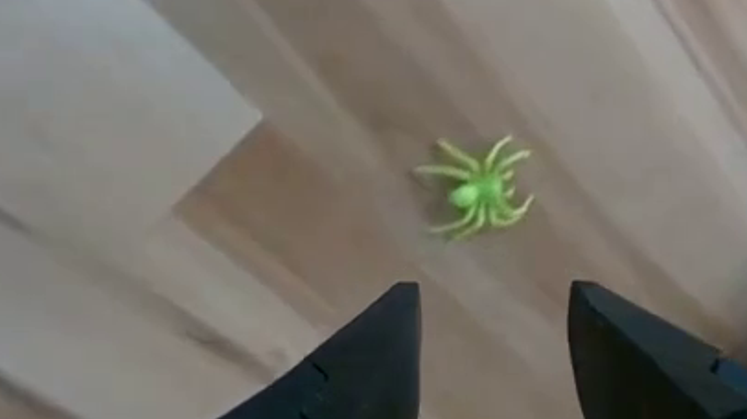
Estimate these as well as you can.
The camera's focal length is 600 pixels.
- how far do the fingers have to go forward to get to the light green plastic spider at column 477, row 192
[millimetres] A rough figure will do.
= 63
